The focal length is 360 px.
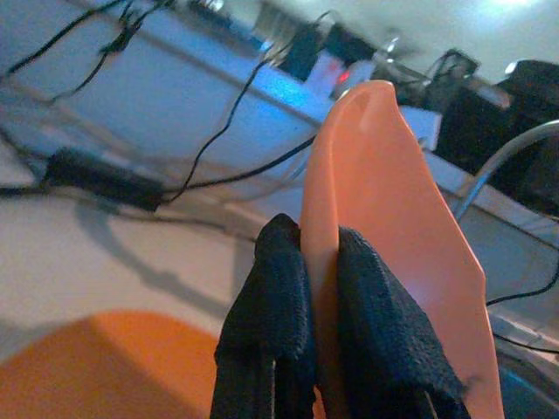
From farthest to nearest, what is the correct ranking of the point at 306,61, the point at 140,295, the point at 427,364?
1. the point at 306,61
2. the point at 140,295
3. the point at 427,364

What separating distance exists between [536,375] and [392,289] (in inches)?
28.53

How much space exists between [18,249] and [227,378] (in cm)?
30.6

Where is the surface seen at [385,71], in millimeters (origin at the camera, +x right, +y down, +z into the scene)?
(167, -227, 553)

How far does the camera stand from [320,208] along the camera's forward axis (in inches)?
3.25

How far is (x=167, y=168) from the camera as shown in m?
0.508

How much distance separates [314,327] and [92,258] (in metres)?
0.314

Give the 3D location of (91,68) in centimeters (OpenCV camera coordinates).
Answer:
(-24.1, -19.0, 45.5)

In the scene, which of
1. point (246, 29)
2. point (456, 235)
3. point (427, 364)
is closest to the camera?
point (427, 364)

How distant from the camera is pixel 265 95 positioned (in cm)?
48.7

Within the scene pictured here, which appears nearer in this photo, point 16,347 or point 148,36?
point 16,347

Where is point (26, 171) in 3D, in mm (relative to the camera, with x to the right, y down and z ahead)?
(-295, -52, 415)

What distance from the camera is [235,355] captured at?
0.198 ft

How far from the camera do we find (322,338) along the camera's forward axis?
6.8 centimetres

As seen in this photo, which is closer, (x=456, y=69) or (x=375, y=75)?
(x=375, y=75)

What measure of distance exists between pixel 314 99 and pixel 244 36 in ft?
0.410

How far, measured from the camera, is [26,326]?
22.4 centimetres

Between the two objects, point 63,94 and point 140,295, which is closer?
point 140,295

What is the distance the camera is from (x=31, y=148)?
448 mm

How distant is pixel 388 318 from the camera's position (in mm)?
61

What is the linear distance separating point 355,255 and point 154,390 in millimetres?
179

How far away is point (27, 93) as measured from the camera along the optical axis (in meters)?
0.451
